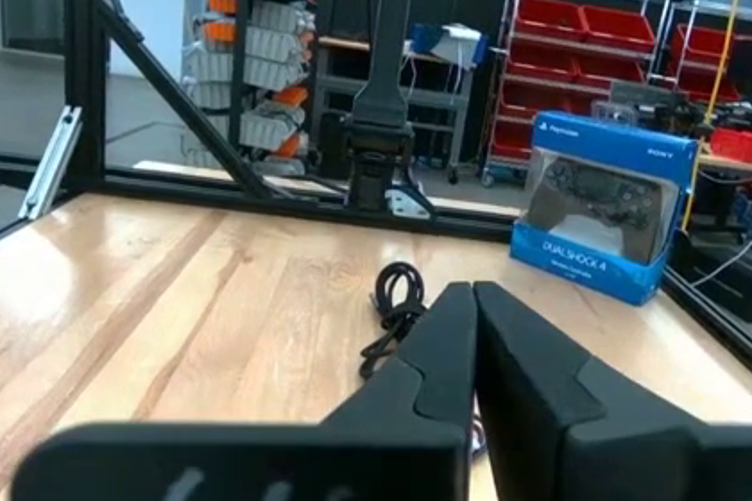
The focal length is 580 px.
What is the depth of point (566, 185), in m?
0.672
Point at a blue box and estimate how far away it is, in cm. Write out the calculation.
Location: (604, 212)
Edge pixels: (585, 285), (620, 124)
Span in the image = √((620 − 585)² + (285 − 124)²) = 165 px
Physical span ≈ 18.3 cm
Distance = focal length × physical span / span in the image = 580 × 18.3 / 165 = 64.3 cm
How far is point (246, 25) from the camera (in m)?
2.471
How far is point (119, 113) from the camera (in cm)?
373.5
